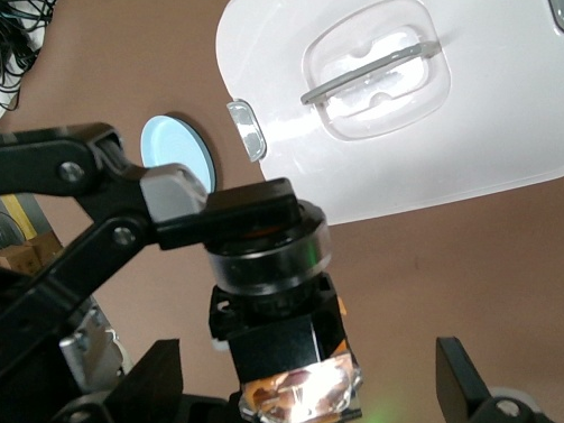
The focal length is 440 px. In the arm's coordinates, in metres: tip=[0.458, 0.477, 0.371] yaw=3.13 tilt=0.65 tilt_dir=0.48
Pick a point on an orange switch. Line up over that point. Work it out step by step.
Orange switch: at (269, 260)
Where the gripper would land: (485, 166)
Gap right in the image ≈ -0.028 m
Gap up in the image ≈ 0.022 m (as if seen from straight overhead; perspective puts the point's pixel below the landing spot)
Image right, in the arm's axes = (cos(yaw), sin(yaw)) = (cos(3.13), sin(3.13)) = (-1.000, 0.012)
Image up, in the arm's axes = (-sin(yaw), cos(yaw)) = (-0.012, -1.000)
Move = gap right × image right + gap up × image up = -0.028 × (-1.000, 0.012) + 0.022 × (-0.012, -1.000) = (0.028, -0.022) m
Target = tip + move = (0.458, 0.477) + (0.028, -0.022) = (0.486, 0.455) m
Length of the move = √(0.028² + (-0.022)²) = 0.036 m
Lined up before the move (within 0.02 m)? 0.036 ≥ 0.02, so no
